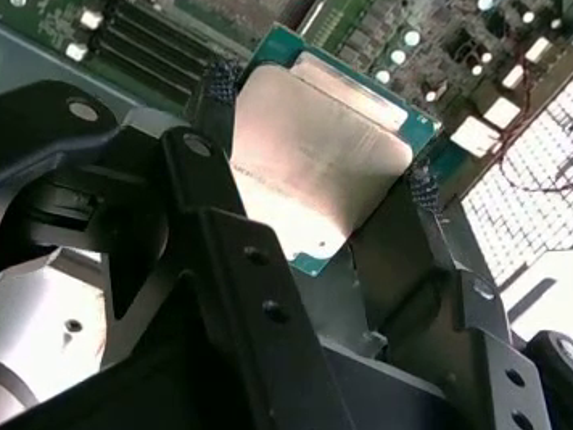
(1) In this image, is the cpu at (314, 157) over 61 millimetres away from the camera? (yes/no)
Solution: yes
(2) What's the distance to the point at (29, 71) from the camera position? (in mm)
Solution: 322 millimetres, roughly.
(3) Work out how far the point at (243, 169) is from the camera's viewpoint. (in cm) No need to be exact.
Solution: 15 centimetres or so.
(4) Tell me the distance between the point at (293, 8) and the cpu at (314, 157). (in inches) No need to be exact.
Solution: Looks like 8 inches.
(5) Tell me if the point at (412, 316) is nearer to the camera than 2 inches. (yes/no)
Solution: no
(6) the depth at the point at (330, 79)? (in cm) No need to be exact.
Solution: Roughly 14 centimetres.
